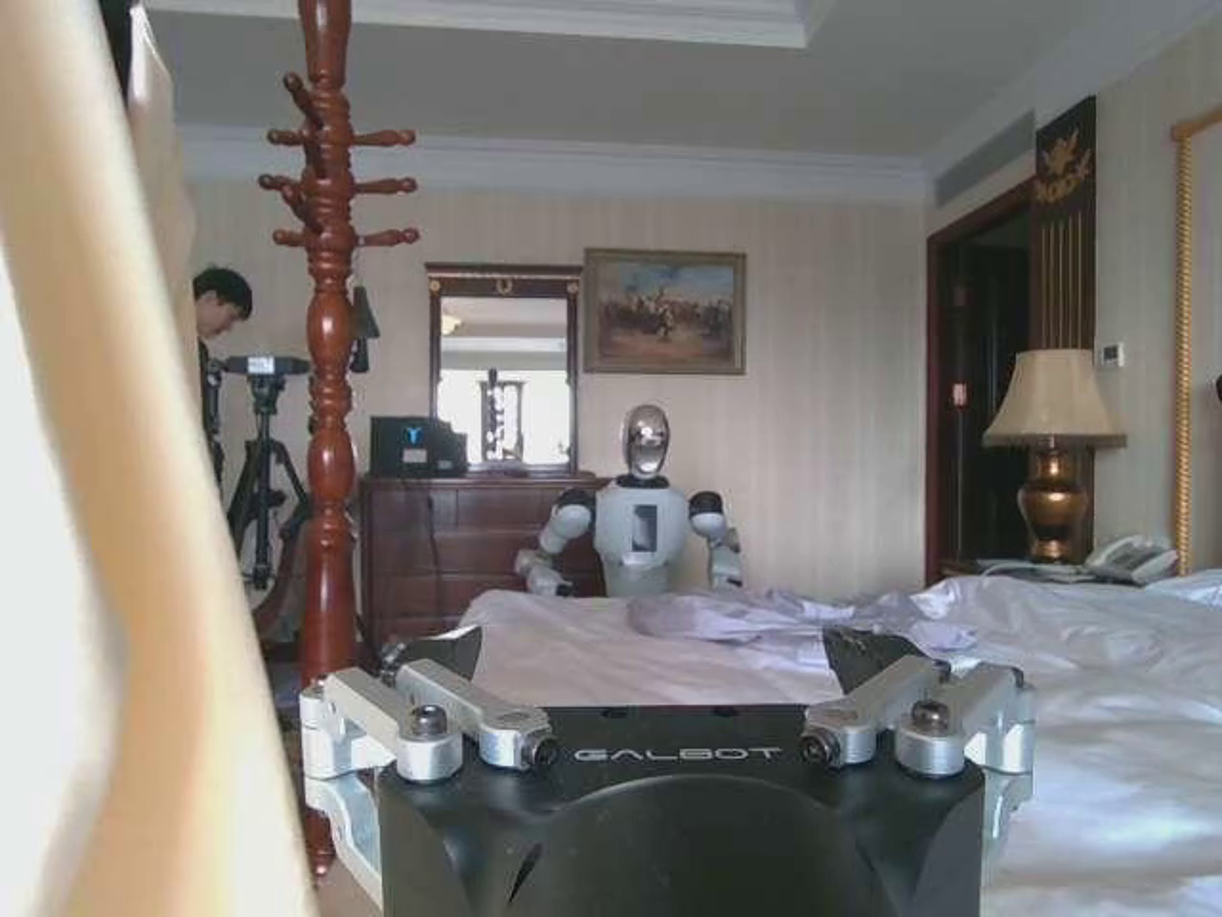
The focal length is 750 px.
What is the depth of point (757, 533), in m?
3.818
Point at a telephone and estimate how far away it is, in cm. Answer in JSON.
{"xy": [1131, 558], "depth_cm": 222.7}
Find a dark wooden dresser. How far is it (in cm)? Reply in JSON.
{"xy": [430, 547], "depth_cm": 315.6}
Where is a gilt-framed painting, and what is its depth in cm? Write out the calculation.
Position in the image: (663, 310)
Endpoints: (580, 310), (743, 313)
Size in pixels = √((743 - 580)² + (313 - 310)²) = 163 px
Real size ≈ 81.4 cm
Depth = focal length · real size / size in pixels = 750 · 81.4 / 163 = 374.5 cm
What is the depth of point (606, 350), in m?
3.711
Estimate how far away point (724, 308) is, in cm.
376.9
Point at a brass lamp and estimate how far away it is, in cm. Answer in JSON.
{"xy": [1051, 449], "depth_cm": 255.4}
